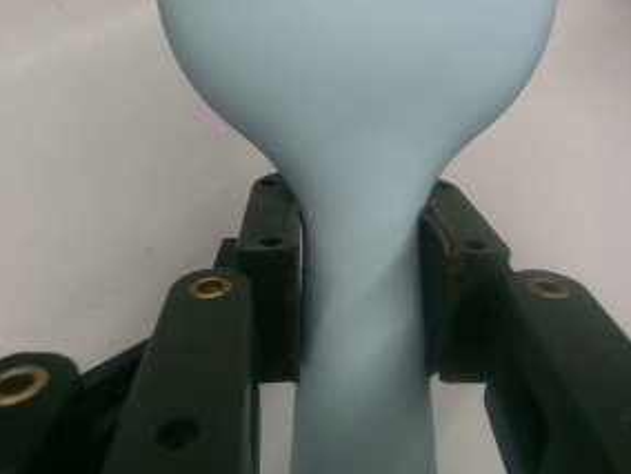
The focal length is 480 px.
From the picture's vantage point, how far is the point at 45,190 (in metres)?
0.159

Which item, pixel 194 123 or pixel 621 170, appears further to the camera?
pixel 621 170

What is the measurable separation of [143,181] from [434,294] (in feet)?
0.383

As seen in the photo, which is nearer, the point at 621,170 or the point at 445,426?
the point at 445,426

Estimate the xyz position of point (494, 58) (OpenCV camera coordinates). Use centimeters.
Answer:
(2.9, -2.8, 7.7)

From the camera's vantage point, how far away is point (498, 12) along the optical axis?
7.5 centimetres

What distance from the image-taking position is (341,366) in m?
0.086

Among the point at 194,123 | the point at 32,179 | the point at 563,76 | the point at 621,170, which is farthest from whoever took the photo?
the point at 563,76

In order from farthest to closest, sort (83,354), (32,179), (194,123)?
(194,123)
(32,179)
(83,354)

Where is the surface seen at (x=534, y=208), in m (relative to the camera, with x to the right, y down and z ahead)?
(0.087, -0.011, 0.189)

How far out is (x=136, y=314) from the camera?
14.5cm

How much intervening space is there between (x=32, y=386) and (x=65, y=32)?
174 millimetres

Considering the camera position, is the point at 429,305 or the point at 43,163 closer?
the point at 429,305

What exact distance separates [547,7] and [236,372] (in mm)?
75

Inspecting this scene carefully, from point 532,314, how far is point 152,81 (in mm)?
165

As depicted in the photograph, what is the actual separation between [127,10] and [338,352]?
181mm

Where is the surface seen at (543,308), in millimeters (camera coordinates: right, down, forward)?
(35, 11, 72)

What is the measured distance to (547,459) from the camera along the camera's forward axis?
0.198ft

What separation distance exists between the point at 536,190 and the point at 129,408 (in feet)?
0.595

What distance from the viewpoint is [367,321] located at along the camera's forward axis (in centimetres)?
8.8

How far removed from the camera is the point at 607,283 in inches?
7.02

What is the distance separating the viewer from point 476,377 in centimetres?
8.4

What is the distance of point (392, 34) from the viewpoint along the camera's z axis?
72 mm
